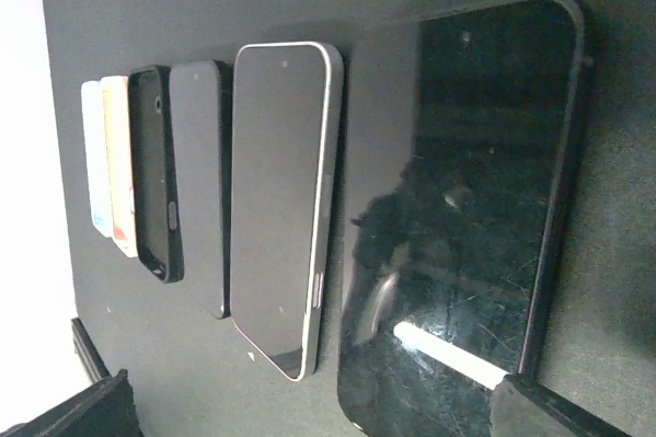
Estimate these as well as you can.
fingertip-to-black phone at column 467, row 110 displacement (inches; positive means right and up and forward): (1.7, 2.1, 2.1)
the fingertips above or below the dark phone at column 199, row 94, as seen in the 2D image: below
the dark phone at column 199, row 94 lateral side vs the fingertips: left
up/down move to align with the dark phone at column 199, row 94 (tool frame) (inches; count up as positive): 1.8
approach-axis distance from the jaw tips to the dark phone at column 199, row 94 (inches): 7.0
